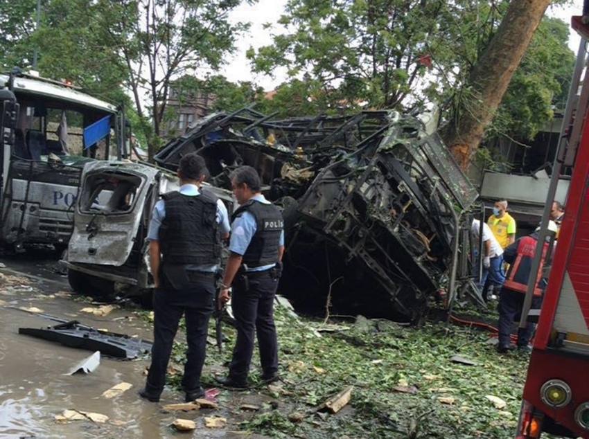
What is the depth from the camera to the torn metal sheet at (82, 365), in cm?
493.8
